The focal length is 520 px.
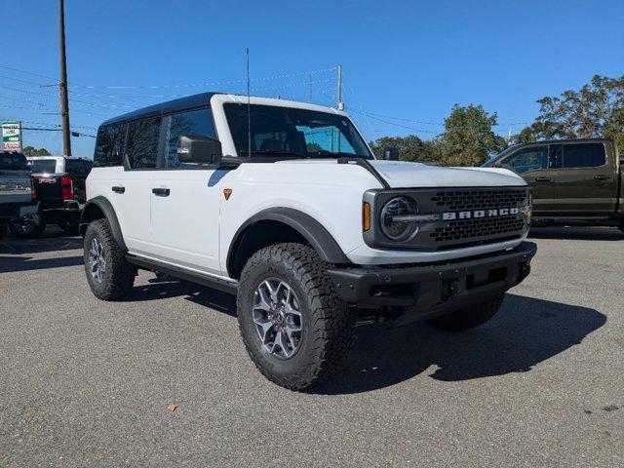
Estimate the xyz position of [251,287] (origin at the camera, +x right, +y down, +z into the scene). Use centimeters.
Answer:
(-40, 35, 339)

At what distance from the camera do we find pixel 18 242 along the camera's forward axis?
10883mm

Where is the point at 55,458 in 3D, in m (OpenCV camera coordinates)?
(-1.23, 1.07, 2.49)

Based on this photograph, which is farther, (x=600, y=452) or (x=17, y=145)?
(x=17, y=145)

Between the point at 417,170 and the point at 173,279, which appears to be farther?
the point at 173,279

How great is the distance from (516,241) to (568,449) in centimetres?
147

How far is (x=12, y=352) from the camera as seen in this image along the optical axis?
13.0ft

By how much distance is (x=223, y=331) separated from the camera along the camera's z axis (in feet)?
14.6

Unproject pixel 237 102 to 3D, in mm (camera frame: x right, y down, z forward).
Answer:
(-597, -1049, 4172)

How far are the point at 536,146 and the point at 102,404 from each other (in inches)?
398

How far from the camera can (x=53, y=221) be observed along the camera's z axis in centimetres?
1171

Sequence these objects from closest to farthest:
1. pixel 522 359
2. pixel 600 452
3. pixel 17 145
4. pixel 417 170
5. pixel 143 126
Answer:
pixel 600 452, pixel 417 170, pixel 522 359, pixel 143 126, pixel 17 145

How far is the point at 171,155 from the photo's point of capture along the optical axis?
4527mm

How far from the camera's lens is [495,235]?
11.2 ft

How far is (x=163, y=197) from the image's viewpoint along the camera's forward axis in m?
4.38

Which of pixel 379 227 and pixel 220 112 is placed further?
pixel 220 112

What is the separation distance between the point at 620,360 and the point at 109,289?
4.56 metres

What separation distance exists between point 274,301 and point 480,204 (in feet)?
4.71

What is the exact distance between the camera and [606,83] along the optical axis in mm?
39125

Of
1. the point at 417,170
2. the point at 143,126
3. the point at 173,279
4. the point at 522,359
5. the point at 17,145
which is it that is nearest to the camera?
the point at 417,170

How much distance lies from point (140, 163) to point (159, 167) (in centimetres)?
44

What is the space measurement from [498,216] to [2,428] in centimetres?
316

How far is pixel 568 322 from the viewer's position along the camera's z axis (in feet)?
15.6
